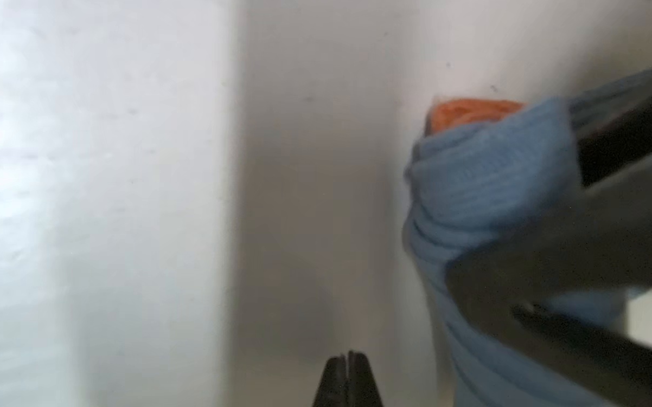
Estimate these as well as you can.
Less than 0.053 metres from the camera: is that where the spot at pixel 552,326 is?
no

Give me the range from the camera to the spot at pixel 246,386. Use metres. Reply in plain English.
The estimated depth of the spot at pixel 246,386 from the camera is 0.099 metres.

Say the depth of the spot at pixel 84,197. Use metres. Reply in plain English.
In camera coordinates, the spot at pixel 84,197 has a depth of 0.068 metres.

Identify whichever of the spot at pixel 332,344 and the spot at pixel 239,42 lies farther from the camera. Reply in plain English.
Comparing how far the spot at pixel 332,344 and the spot at pixel 239,42 are from the camera, the farther is the spot at pixel 332,344.

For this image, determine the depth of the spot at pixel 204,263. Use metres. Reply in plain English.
The camera sees the spot at pixel 204,263 at a depth of 0.082 metres.

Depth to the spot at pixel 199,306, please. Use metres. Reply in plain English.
The spot at pixel 199,306 has a depth from the camera of 0.086 metres.

